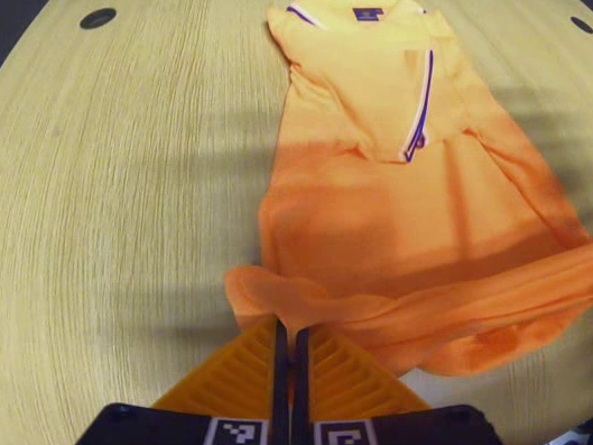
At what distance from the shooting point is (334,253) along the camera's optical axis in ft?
0.847

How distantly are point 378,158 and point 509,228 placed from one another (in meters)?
0.134

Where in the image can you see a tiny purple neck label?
[368, 14]

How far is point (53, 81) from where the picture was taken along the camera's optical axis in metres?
0.333

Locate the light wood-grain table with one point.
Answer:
[100, 211]

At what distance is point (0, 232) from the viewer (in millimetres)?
252

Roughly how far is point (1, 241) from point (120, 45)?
0.999 feet

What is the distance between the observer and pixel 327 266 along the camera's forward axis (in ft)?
0.834

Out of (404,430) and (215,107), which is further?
(215,107)

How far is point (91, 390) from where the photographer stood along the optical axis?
211 mm

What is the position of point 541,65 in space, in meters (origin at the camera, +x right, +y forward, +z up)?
(0.355, 0.375, 0.237)

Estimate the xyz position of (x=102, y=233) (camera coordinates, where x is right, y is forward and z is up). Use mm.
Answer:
(-156, 261, -15)

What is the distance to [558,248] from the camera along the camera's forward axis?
10.12 inches

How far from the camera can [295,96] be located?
31.0 centimetres

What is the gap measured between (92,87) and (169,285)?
27.1 cm

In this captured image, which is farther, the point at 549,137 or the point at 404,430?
the point at 549,137

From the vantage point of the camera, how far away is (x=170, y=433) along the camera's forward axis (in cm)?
6.9

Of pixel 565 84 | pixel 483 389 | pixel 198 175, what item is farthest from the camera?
pixel 565 84

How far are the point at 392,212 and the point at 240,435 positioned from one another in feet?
0.753
